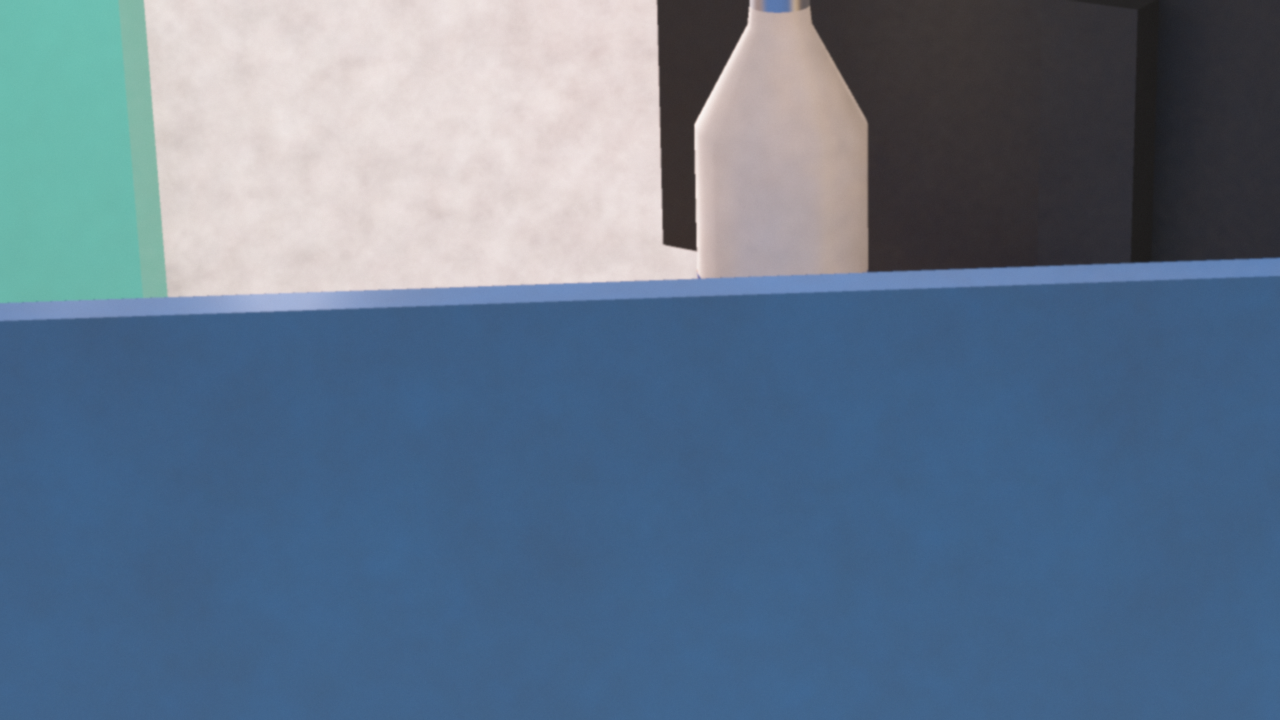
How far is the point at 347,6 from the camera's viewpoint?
4.261 meters

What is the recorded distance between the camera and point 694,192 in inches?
75.79

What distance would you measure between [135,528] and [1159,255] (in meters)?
0.708

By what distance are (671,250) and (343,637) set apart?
10.491 ft

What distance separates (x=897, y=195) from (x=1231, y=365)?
24.54 inches

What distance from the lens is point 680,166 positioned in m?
1.925

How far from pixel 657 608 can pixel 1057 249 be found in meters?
0.570

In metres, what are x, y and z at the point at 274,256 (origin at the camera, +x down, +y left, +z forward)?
(-0.137, 0.482, 4.361)

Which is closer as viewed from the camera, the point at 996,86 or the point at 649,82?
the point at 996,86

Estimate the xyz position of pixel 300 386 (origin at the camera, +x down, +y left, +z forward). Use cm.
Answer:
(1.0, 12.6, 122.5)

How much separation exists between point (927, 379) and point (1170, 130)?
0.547 meters

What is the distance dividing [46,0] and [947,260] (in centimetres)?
192.6

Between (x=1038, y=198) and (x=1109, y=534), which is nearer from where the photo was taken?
(x=1109, y=534)

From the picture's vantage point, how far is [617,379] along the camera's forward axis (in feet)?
4.028

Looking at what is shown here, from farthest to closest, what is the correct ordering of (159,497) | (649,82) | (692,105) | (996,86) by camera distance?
(649,82), (692,105), (996,86), (159,497)

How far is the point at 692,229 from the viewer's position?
76.15 inches

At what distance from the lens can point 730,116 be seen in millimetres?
1654

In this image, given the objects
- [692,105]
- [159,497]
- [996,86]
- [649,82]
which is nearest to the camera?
[159,497]

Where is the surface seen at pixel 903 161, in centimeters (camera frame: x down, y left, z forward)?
(-11.0, -14.6, 183.6)

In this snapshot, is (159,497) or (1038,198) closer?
(159,497)

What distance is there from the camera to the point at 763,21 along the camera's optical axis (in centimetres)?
165.1

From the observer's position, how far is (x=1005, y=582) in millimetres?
1262

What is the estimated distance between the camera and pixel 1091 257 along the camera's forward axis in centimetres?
175.5
